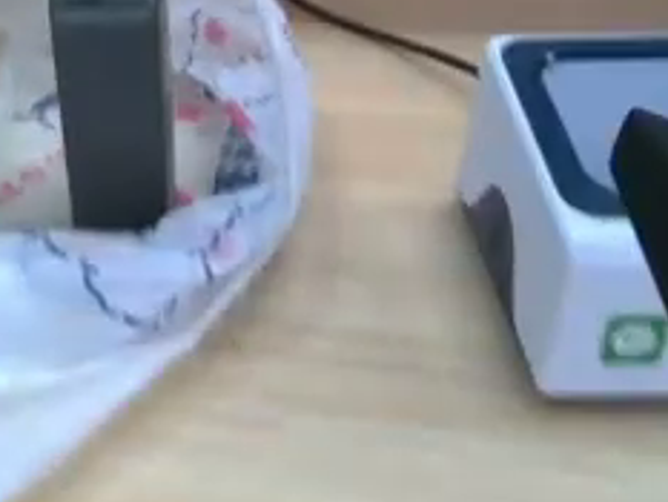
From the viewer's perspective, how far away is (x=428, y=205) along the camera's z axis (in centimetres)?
39.5

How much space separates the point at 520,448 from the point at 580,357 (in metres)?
0.035

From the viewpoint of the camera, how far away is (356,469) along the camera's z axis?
299 millimetres

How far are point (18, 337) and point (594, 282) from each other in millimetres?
179

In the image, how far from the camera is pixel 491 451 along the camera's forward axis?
307 mm

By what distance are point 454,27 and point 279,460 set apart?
0.296 metres

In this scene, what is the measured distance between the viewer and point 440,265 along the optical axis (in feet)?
1.210

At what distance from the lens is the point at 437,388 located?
0.325 m

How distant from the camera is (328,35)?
1.656ft

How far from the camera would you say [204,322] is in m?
0.325

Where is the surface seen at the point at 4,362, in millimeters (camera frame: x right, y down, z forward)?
(-106, 36, 291)

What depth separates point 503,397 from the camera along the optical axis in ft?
1.061

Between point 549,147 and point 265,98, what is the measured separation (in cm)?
12.1

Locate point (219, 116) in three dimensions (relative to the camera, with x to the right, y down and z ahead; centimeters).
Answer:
(-5.0, -5.8, 39.5)

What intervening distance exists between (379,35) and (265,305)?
0.210 metres

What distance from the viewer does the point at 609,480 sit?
0.990 ft

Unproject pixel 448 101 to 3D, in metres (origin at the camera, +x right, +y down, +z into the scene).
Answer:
(0.053, -0.072, 0.462)
